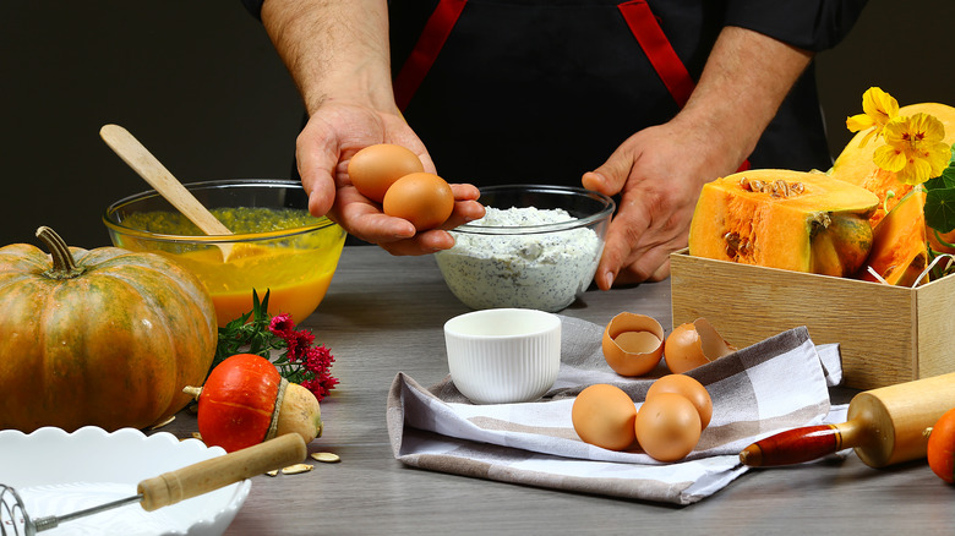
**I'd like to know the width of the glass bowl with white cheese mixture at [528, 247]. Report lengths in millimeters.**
Probably around 162mm.

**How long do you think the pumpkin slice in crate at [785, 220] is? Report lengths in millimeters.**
It's 136mm long.

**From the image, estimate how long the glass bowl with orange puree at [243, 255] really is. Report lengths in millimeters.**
207mm or so.

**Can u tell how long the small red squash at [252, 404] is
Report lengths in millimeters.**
Around 95mm, longest side.

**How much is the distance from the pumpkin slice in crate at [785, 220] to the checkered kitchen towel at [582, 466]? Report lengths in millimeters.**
That's roughly 267mm.

